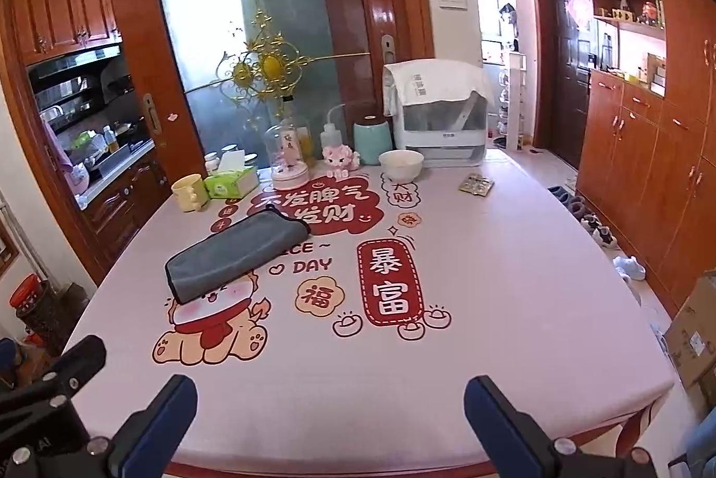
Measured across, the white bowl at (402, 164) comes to 100 mm.
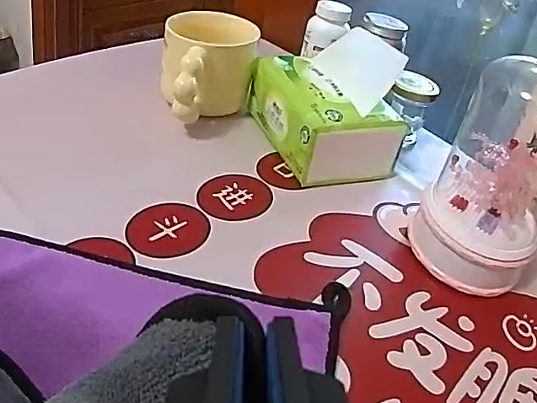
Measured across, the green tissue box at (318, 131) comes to 81 mm.
